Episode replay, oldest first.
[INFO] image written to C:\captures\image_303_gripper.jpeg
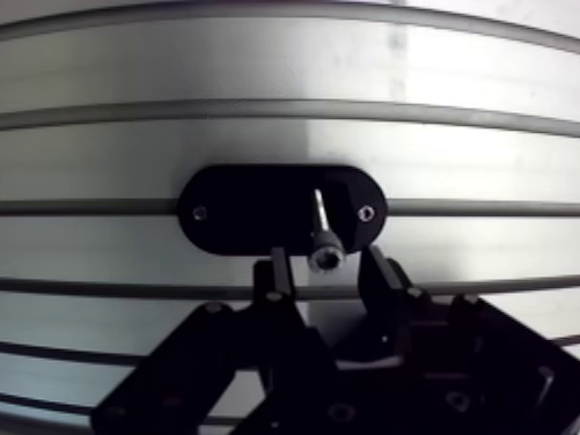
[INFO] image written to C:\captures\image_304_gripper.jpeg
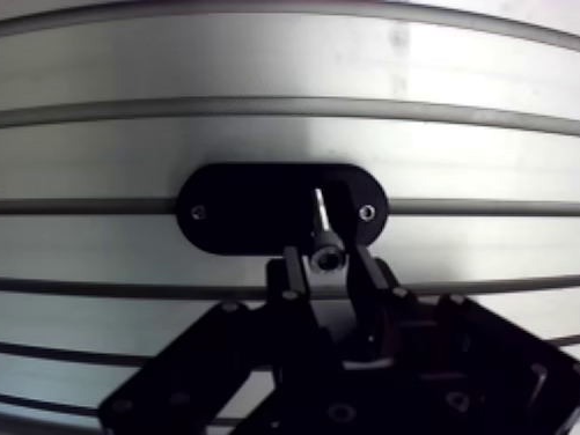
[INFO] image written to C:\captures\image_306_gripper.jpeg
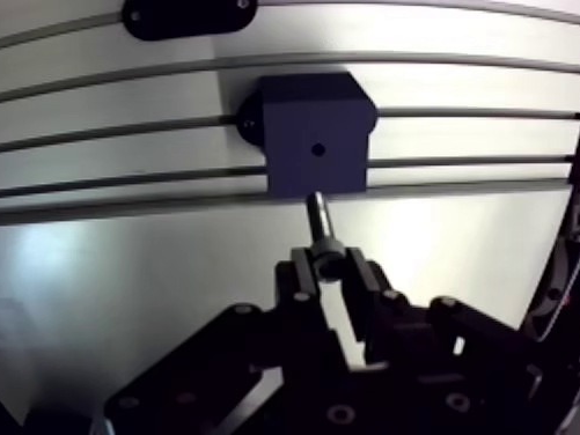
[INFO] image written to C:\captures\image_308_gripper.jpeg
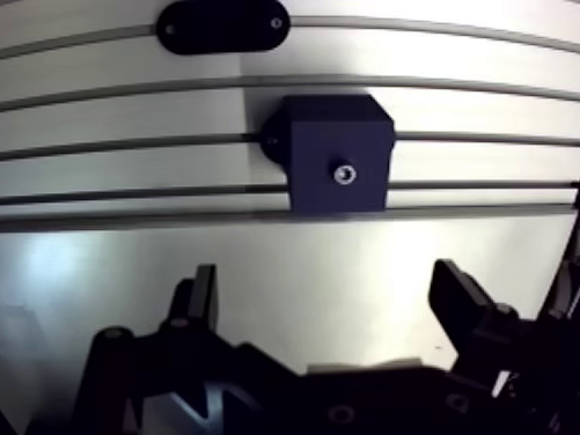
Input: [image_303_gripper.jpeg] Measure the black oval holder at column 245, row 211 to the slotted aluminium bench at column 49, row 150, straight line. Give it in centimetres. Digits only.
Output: 11.0
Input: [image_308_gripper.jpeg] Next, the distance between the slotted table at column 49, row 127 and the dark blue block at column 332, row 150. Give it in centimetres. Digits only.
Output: 25.3
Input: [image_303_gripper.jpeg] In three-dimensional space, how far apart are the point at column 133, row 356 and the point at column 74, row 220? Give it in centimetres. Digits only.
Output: 9.5
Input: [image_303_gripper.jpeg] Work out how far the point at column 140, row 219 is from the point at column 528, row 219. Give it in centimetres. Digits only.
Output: 22.3
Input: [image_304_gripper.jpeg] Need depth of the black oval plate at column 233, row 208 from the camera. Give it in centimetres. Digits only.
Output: 21.1
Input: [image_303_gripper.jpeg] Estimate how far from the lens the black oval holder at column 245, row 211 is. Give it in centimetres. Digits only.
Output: 21.6
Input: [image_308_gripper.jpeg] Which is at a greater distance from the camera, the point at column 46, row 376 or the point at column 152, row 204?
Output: point at column 46, row 376
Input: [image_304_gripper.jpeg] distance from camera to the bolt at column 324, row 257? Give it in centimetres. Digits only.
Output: 17.6
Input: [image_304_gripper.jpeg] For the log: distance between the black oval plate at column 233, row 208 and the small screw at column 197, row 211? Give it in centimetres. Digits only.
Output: 1.7
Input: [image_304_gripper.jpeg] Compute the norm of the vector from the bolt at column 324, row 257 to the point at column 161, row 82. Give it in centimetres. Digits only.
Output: 11.2
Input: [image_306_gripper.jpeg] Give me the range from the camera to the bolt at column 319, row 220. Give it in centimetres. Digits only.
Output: 19.1
